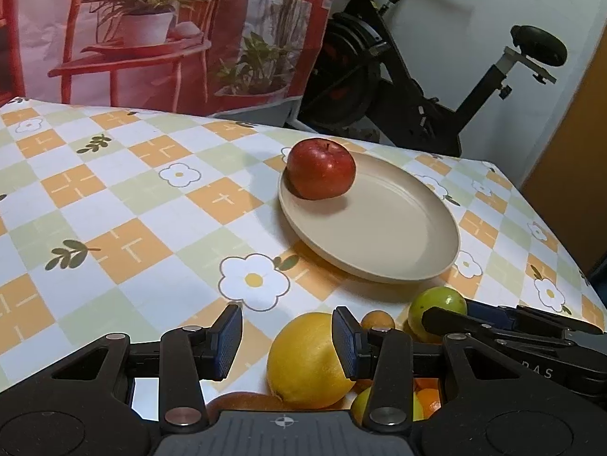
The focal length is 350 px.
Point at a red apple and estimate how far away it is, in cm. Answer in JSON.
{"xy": [321, 167], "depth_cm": 31.8}
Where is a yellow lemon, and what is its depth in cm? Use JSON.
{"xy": [304, 369], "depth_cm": 17.6}
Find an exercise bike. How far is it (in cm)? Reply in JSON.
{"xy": [345, 89], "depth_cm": 129.4}
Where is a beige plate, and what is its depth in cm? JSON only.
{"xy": [389, 230], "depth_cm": 34.9}
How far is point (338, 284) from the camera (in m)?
0.29
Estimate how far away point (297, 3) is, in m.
0.97
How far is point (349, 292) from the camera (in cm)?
28.4
